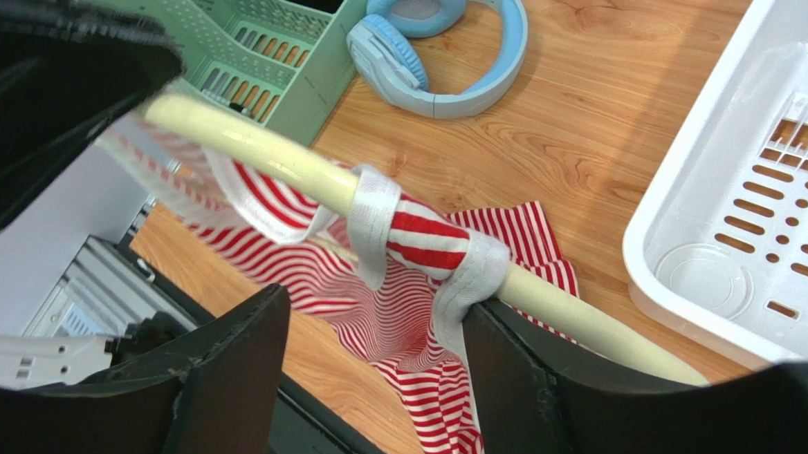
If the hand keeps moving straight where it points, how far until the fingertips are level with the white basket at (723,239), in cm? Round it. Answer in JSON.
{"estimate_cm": 18}
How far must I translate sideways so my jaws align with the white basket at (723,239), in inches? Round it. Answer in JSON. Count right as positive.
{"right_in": 12}
